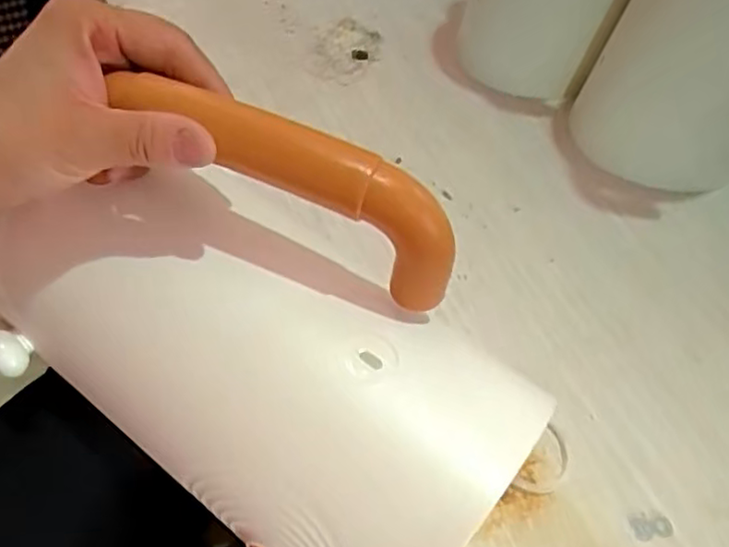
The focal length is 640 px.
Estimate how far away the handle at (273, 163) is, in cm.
26.2
